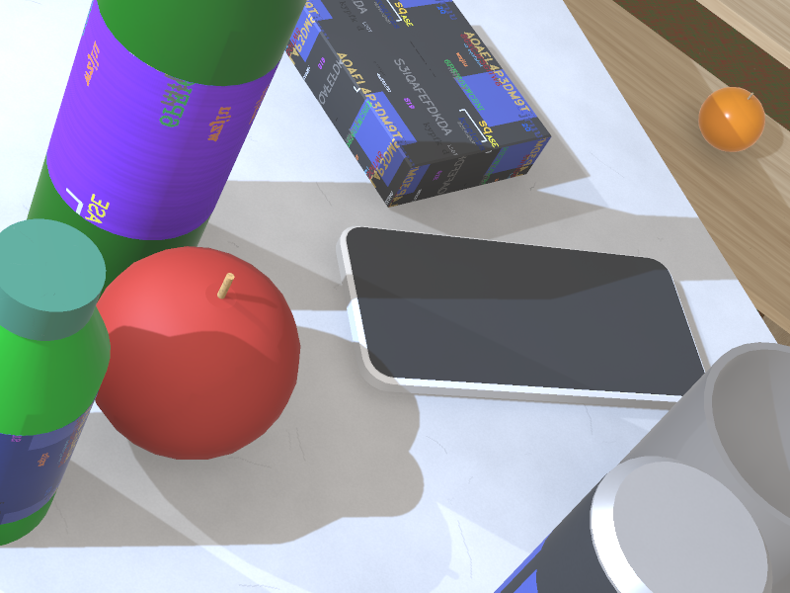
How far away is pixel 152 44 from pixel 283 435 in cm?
15.3

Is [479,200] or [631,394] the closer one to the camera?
[631,394]

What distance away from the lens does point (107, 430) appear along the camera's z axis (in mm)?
490

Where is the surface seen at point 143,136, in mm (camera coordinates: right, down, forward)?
(-77, -49, 454)

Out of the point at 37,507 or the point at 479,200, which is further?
the point at 479,200

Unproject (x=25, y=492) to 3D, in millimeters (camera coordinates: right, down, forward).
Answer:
(-107, 57, 429)

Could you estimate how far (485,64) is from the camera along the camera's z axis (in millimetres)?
638

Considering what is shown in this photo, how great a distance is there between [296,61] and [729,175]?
1208 mm

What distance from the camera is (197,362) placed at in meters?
0.448

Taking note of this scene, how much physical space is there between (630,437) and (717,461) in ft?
0.343

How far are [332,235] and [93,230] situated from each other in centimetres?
11.8

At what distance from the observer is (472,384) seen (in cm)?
55.2

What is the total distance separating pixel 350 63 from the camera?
0.605 m

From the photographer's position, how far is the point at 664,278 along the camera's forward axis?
628 millimetres

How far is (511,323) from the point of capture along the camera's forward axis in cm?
57.8

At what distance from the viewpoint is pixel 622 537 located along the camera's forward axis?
370mm

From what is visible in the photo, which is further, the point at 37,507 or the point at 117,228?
the point at 117,228
